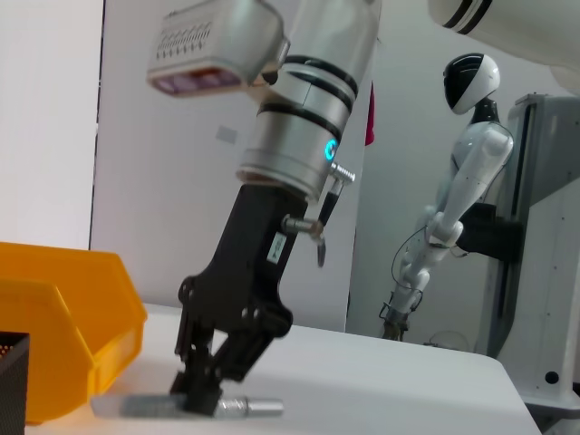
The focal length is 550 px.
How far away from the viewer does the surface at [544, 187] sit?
Roughly 193cm.

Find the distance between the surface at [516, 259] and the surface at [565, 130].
That's roughly 47cm.

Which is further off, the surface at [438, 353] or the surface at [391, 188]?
I'd go with the surface at [391, 188].

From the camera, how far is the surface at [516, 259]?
197cm.

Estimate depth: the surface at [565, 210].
Roughly 190cm from the viewpoint.

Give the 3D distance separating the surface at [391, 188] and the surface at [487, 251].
Around 52cm.

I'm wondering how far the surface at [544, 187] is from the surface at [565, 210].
About 11cm, straight-line.

